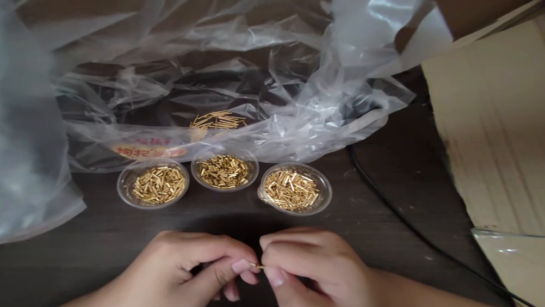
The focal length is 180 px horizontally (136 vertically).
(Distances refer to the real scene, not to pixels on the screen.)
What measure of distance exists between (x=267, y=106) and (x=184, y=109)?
0.418 feet

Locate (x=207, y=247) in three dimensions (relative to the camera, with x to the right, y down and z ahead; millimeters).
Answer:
(-47, 94, 118)

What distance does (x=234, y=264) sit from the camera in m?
0.131

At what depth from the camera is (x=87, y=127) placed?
0.154 meters

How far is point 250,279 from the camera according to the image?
14.2 centimetres

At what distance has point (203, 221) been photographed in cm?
18.5

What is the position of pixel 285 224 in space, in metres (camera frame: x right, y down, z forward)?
(0.015, 0.112, 0.218)

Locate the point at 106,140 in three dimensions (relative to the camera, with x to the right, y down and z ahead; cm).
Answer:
(-19.2, -2.3, 16.1)

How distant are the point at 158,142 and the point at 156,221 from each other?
5.18 inches

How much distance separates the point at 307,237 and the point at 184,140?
0.197 m

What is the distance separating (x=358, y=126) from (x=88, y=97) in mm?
302

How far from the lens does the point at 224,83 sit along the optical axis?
0.870ft

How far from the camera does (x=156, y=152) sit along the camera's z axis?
19.4cm

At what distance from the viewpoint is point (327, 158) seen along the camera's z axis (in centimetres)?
28.5

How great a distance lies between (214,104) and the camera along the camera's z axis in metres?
0.263

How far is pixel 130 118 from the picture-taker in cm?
22.6
